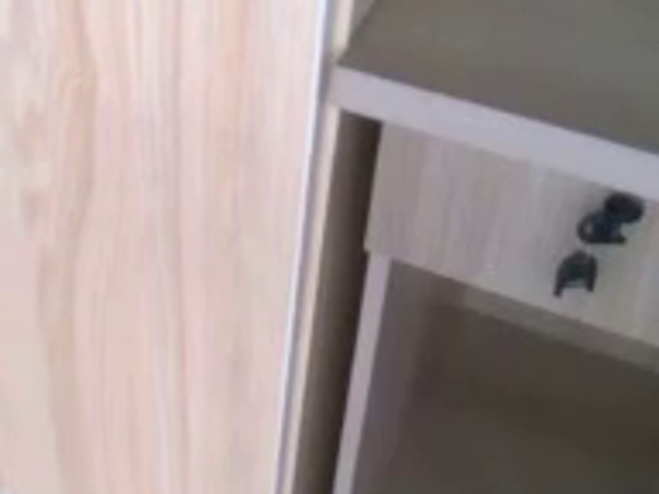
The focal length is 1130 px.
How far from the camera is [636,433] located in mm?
1044

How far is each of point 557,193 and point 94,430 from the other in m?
0.42

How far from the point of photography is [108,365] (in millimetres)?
789

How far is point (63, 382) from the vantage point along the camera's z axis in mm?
819

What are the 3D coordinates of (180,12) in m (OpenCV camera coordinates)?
(-0.078, -0.121, 0.593)

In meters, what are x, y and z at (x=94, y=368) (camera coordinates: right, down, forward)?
(-0.170, 0.088, 0.798)

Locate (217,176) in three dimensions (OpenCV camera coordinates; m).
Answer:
(-0.065, -0.040, 0.654)

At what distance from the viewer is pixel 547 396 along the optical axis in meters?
1.06

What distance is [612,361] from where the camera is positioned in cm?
109.6

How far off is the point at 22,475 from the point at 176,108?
43.3cm

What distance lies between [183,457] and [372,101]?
35.6 cm

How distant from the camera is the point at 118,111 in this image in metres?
0.65

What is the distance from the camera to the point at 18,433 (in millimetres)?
881

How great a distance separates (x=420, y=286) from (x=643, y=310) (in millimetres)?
186

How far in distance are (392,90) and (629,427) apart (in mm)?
576

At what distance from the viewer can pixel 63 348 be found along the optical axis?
2.610ft

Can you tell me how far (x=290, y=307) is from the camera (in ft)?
2.29

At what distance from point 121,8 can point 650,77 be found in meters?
0.28
